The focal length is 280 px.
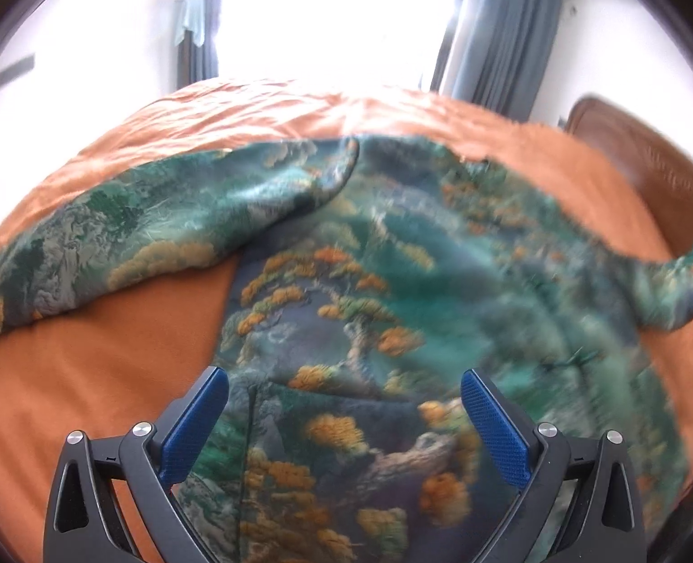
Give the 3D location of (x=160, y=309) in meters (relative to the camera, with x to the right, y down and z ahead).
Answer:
(-0.131, 0.018, 0.165)

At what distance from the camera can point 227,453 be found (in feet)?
0.348

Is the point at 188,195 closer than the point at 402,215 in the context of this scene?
Yes

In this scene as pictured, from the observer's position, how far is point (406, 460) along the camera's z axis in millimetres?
109

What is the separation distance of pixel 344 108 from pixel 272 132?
28.9 centimetres

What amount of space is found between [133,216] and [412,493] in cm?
27.4

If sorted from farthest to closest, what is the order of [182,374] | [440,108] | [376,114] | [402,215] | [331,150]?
1. [440,108]
2. [376,114]
3. [331,150]
4. [402,215]
5. [182,374]

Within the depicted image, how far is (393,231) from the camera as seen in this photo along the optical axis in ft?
0.812

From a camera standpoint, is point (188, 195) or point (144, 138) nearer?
point (188, 195)

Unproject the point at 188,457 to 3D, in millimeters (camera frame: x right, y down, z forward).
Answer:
(-50, 56, 65)

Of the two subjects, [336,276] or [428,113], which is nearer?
[336,276]

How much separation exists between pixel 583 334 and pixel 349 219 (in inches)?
9.54

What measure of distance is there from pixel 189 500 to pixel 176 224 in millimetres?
183

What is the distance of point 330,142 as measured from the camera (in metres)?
0.346

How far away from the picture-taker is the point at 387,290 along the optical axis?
0.200 metres

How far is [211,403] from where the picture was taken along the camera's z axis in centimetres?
8.8

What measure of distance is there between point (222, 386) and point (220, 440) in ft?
0.132

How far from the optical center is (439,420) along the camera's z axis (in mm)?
124

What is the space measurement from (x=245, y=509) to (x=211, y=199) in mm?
231

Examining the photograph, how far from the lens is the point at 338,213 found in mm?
245

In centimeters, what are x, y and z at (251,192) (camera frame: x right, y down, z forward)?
(-8.1, -7.7, 22.1)

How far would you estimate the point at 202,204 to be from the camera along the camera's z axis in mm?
211

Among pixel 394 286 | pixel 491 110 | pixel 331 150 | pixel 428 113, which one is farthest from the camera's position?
pixel 491 110
